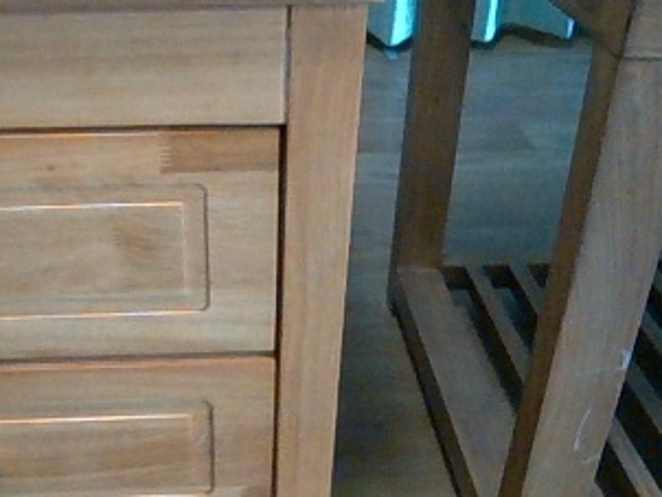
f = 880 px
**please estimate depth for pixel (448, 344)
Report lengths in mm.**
About 861 millimetres.

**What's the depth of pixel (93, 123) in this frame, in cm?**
About 42.2 centimetres.

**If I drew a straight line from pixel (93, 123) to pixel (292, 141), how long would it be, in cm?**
About 10.0 centimetres.

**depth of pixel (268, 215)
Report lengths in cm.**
About 46.7 centimetres.

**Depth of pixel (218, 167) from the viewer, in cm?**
About 44.7 centimetres.

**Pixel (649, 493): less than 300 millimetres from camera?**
No.

